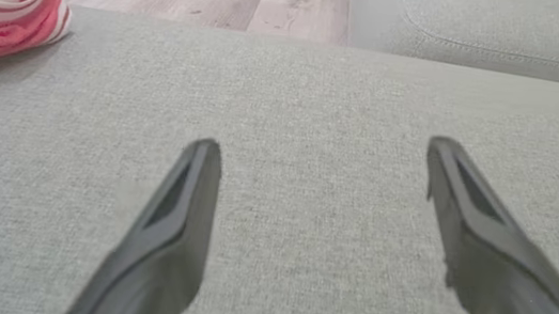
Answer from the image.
<question>From the camera's point of view, which is nearer: the surface at [10, 24] or the surface at [55, 188]?
A: the surface at [55, 188] B: the surface at [10, 24]</question>
<answer>A</answer>
<question>What is the depth value of the surface at [325, 142]?
A: 8 cm B: 30 cm C: 19 cm D: 12 cm</question>
<answer>B</answer>
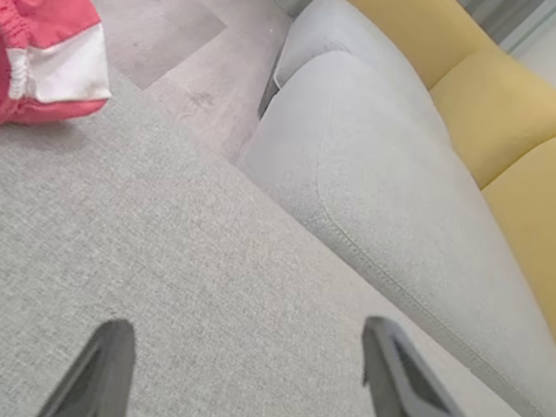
<question>From the camera's point of view, which is nearer: the surface at [142, 295] or the surface at [440, 145]?
A: the surface at [440, 145] B: the surface at [142, 295]</question>
<answer>B</answer>
<question>What is the depth value of the surface at [488, 149]?
A: 183 cm B: 331 cm C: 599 cm</question>
<answer>A</answer>
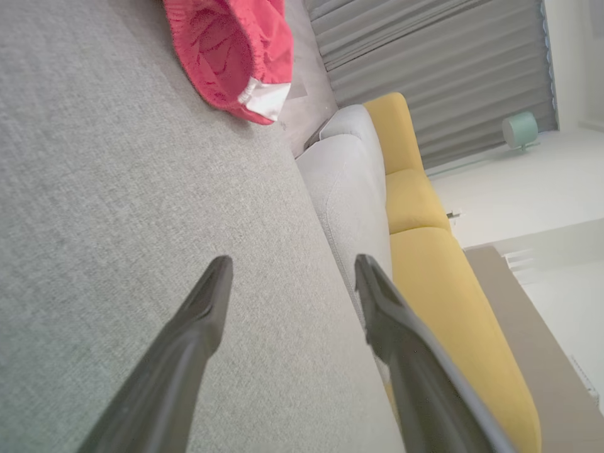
<question>From the camera's point of view, which is nearer: the surface at [603, 40] or the surface at [7, 407]?
A: the surface at [603, 40] B: the surface at [7, 407]</question>
<answer>B</answer>
<question>What is the depth value of the surface at [545, 97]?
A: 323 cm B: 193 cm C: 540 cm</question>
<answer>A</answer>
